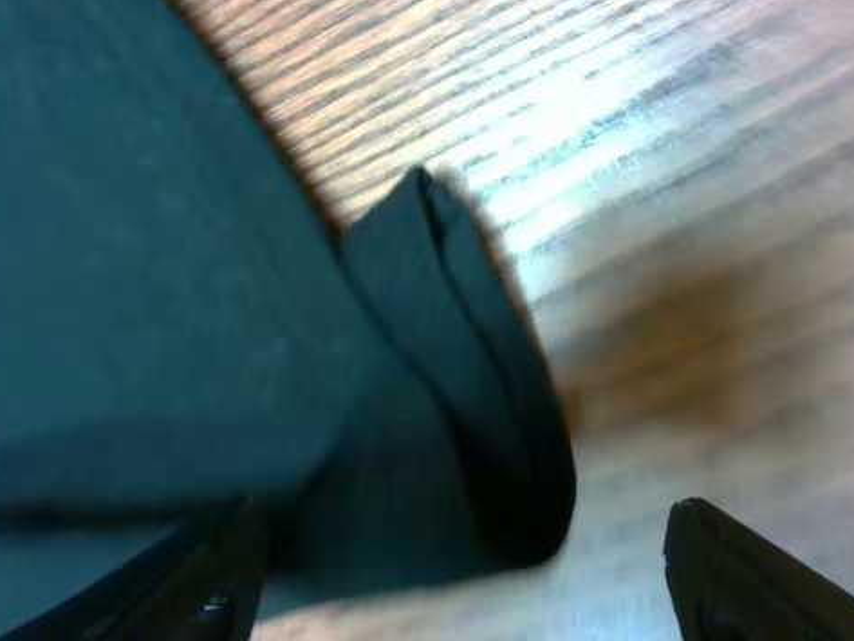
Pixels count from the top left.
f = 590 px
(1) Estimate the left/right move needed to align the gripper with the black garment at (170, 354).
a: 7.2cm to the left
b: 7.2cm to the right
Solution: a: 7.2cm to the left
